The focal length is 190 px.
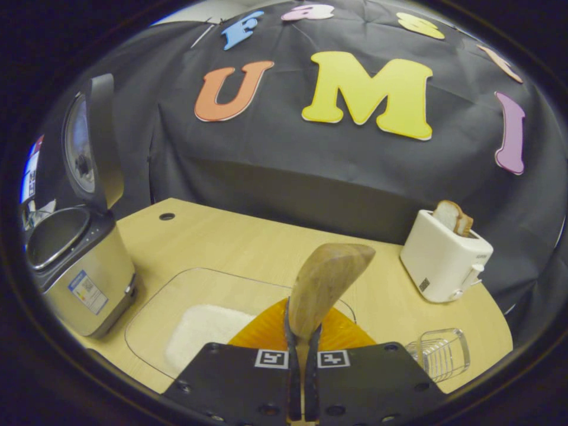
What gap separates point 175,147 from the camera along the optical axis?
72.0 centimetres

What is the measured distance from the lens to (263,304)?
0.872 feet

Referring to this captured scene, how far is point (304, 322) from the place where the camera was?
8.4cm

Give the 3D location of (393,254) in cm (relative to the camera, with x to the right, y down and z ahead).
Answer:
(29.1, 12.1, 45.1)

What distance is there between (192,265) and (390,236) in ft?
1.724

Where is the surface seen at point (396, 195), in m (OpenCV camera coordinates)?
(0.297, -0.060, 0.459)

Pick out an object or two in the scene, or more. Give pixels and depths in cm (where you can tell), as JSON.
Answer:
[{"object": "white toaster", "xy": [445, 257], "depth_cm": 25.6}, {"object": "rice cooker", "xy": [81, 267]}, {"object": "clear ribbed chopstick holder", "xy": [441, 352]}, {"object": "light brown wooden spoon", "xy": [323, 287], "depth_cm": 8.2}]

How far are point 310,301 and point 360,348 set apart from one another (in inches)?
1.41

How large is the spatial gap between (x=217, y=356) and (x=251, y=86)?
0.761 m

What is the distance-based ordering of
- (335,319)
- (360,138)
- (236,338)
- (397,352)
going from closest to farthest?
(397,352) → (236,338) → (335,319) → (360,138)

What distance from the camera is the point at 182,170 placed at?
0.737 m

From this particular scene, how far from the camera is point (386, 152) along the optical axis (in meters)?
0.439

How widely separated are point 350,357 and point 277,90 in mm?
698

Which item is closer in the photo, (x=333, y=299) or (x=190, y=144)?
(x=333, y=299)

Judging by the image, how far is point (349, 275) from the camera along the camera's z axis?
0.082 m

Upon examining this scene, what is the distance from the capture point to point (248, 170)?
0.613 m

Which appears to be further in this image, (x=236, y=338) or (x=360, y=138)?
(x=360, y=138)

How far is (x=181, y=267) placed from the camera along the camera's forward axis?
0.320 m
